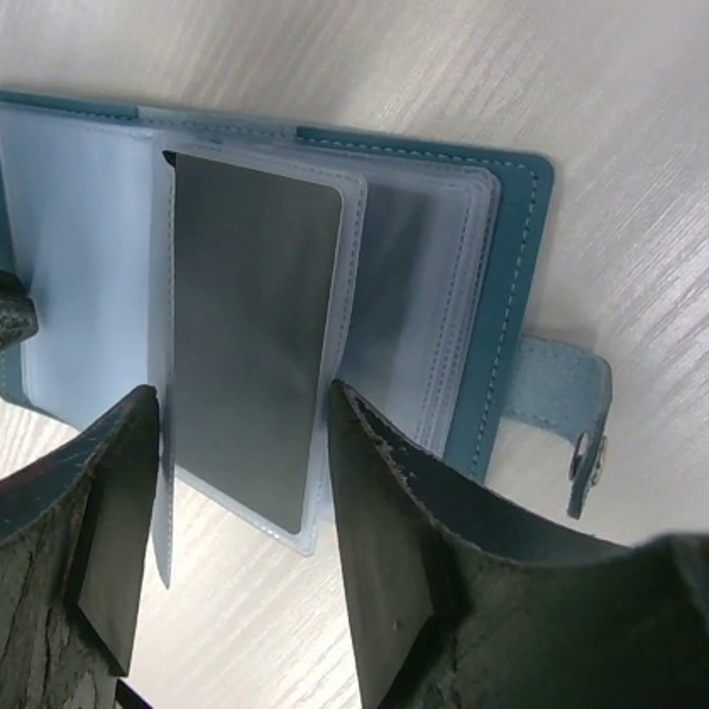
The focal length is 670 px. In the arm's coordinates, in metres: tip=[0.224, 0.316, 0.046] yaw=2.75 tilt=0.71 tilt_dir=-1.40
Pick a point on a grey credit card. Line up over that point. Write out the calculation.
Grey credit card: pixel (254, 234)
Spot straight below the gripper: (257, 386)
Offset right in the picture ≈ -0.001 m
Offset up in the picture ≈ 0.035 m
Picture right, in the arm's axes = (cos(yaw), sin(yaw)) = (cos(2.75), sin(2.75)) = (-0.924, 0.382)
Picture up, in the arm's axes = (-sin(yaw), cos(yaw)) = (-0.382, -0.924)
Move = offset right * picture right + offset up * picture up = -0.001 * (-0.924, 0.382) + 0.035 * (-0.382, -0.924) = (-0.012, -0.033) m
Goal = tip + move = (0.224, 0.316) + (-0.012, -0.033) = (0.212, 0.283) m
Distance to move = sqrt((-0.012)^2 + (-0.033)^2) = 0.035 m
Already lined up (within 0.02 m)? 0.035 >= 0.02, so no
